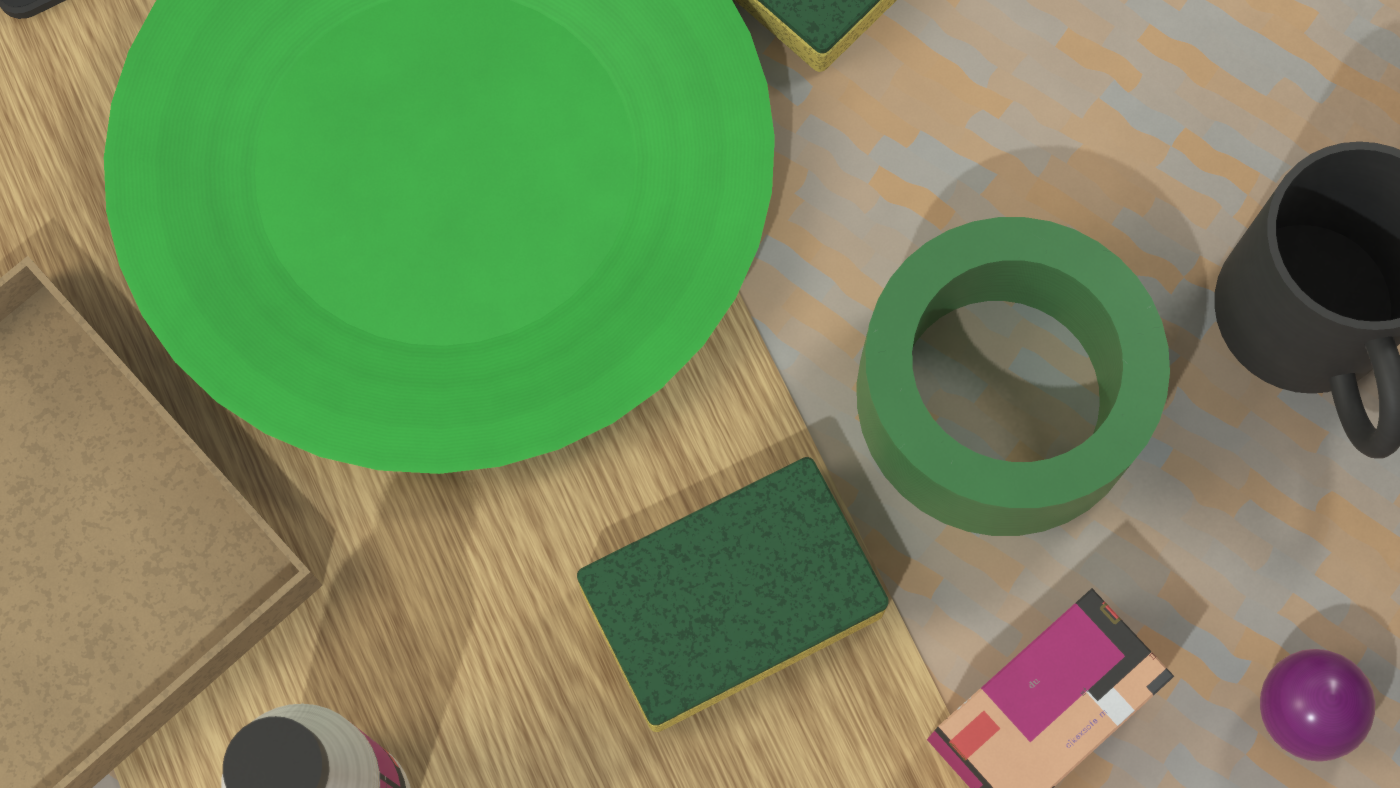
Query: What's the camera's distance to the box near 1052,701? A rough figure will do. Tell me briefly.
Result: The depth of the box near 1052,701 is 75 cm.
Query: Not the pixel distance, the real one: how far is the ball near 1317,705 from the box near 1052,701? A rough figure will do. Tell me briefly.
Result: Measured in 3D, the distance from the ball near 1317,705 to the box near 1052,701 is 9 cm.
Query: Quick one: depth of the mug near 1338,272? A rough figure will do. Tell me briefly.
Result: The range from the camera to the mug near 1338,272 is 84 cm.
Query: How much distance separates the camera from the ball near 1317,705? A rough figure will do. Tell me briefly.
Result: The estimated depth of the ball near 1317,705 from the camera is 76 cm.
